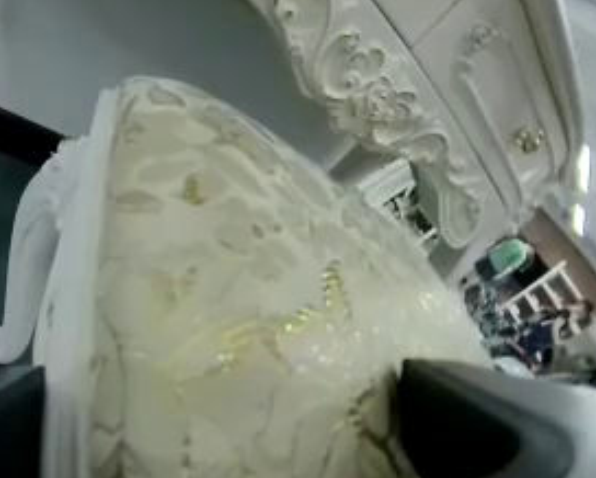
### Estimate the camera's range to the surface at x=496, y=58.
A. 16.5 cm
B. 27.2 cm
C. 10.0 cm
B.

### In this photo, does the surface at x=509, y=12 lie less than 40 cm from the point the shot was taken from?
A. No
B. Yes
B.

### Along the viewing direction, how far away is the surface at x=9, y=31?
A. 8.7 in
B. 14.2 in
B.

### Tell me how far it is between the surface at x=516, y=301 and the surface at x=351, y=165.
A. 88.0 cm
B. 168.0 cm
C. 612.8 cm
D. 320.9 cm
C.

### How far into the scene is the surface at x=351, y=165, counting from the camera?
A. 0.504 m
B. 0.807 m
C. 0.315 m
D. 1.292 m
B.

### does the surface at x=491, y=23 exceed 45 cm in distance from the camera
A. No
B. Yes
A.

